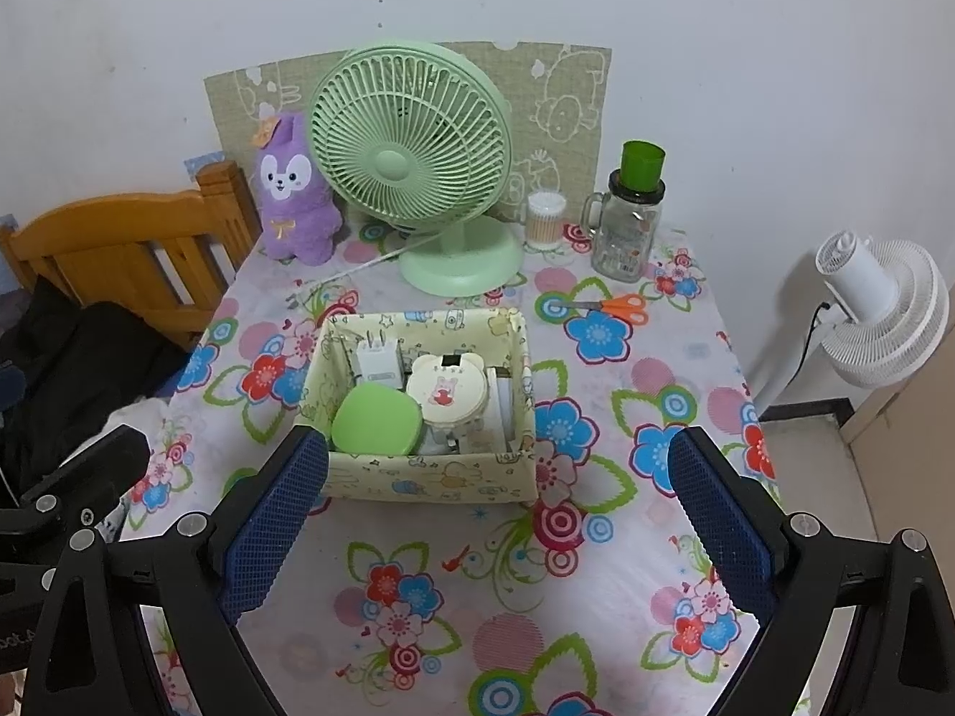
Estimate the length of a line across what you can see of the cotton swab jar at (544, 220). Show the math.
True size ≈ 8.7 cm
Edge pixels: (543, 250), (547, 190)
Size in pixels = √((547 − 543)² + (250 − 190)²) = 60 px
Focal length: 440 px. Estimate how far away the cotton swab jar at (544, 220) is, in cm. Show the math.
Distance from the camera = focal length × true size ÷ size in pixels = 440 × 8.7 ÷ 60 = 63.8 cm
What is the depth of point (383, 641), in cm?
28.3
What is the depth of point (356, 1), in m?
0.448
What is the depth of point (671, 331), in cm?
52.7
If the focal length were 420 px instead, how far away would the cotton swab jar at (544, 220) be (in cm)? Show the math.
Distance from the camera = focal length × true size ÷ size in pixels = 420 × 8.7 ÷ 60 = 60.9 cm
